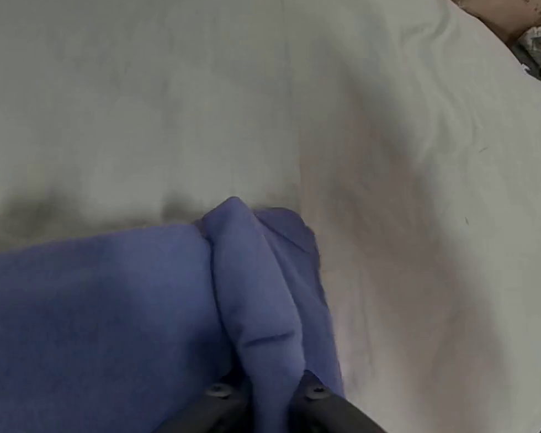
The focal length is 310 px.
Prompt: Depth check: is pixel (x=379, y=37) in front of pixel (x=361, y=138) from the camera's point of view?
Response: no

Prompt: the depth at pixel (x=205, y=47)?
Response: ~24.2 cm

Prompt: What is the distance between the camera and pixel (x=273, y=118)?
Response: ~20.3 cm

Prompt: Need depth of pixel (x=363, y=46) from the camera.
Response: ~26.0 cm

